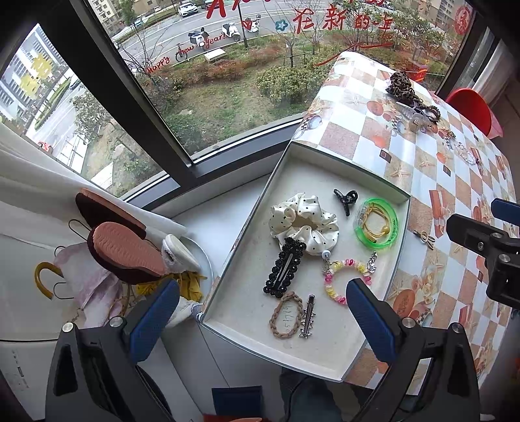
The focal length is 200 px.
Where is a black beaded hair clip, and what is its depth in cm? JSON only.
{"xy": [286, 266], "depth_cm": 25.1}
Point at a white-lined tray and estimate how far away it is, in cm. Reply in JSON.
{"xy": [239, 311], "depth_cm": 26.1}
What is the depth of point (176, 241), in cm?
67.5
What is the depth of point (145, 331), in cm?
6.5
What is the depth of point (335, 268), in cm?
25.1
